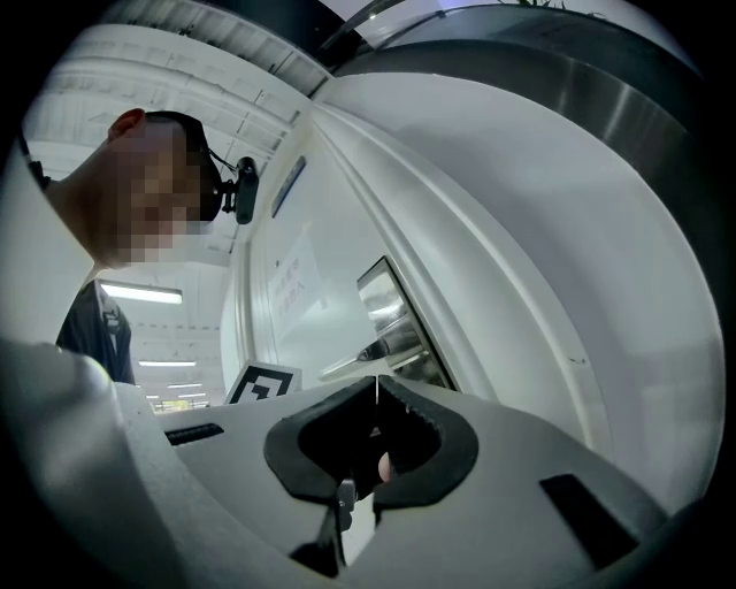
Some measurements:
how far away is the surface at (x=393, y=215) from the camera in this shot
21.7 cm.
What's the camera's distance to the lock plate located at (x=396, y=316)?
23.2 cm.
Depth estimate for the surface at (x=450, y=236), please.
15.9 cm.
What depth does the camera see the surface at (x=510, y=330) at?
11.9 cm.
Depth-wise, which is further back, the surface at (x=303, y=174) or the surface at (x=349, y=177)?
The surface at (x=303, y=174).
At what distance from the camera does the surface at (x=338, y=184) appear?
37.6 cm.
